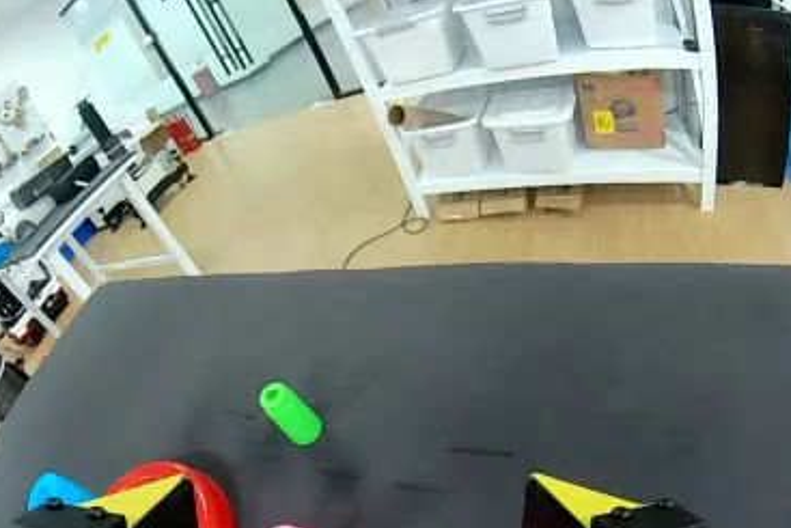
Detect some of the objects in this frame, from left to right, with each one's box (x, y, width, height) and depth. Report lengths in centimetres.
blue plastic object: [28, 472, 69, 39]; 24.7 cm
green cylinder: [259, 381, 64, 65]; 32.7 cm
white metal shelf: [379, 24, 319, 77]; 90.9 cm
white storage bin: [403, 88, 91, 89]; 147.0 cm
white metal shelf: [418, 127, 285, 69]; 121.3 cm
white storage bin: [483, 80, 92, 95]; 129.5 cm
cardboard box: [575, 71, 89, 78]; 122.9 cm

